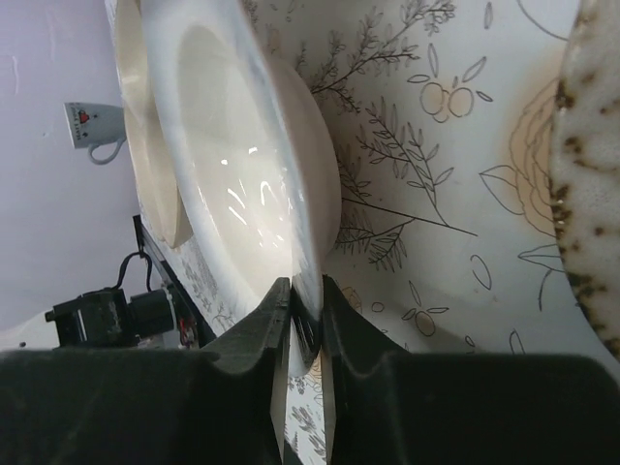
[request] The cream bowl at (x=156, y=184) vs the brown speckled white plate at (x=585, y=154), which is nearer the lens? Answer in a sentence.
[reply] Between the cream bowl at (x=156, y=184) and the brown speckled white plate at (x=585, y=154), the one closer to the camera is the brown speckled white plate.
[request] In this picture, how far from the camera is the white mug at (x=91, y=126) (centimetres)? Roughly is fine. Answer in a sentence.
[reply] The camera is separated from the white mug at (x=91, y=126) by 57 cm.
